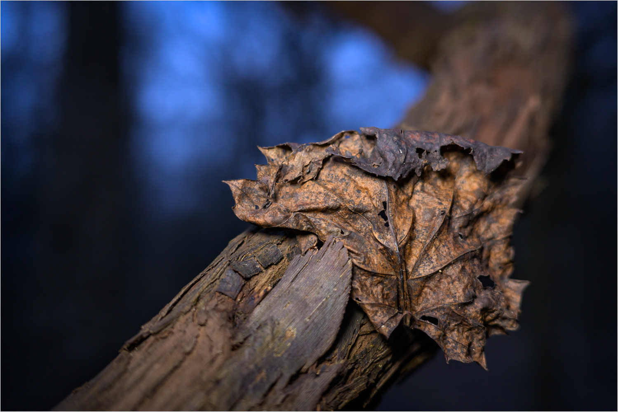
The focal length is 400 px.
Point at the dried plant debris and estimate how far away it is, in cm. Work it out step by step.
Location: (403, 226)
Endpoints: (262, 149), (522, 290)
Size in pixels = √((522 − 262)² + (290 − 149)²) = 296 px
Physical size ≈ 9.5 cm
Depth = focal length × physical size ÷ size in pixels = 400 × 9.5 ÷ 296 = 12.8 cm
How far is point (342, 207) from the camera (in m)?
0.125
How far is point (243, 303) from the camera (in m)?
0.115
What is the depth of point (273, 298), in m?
0.115
